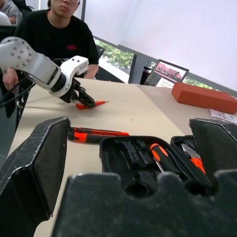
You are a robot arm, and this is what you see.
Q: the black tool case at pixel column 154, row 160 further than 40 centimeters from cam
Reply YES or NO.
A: NO
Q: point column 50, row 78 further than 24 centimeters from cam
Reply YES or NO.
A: YES
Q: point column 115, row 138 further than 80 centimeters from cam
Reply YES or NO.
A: NO
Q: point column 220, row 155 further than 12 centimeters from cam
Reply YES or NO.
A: NO
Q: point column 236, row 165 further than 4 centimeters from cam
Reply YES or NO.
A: YES
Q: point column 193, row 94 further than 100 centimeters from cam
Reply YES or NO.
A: NO
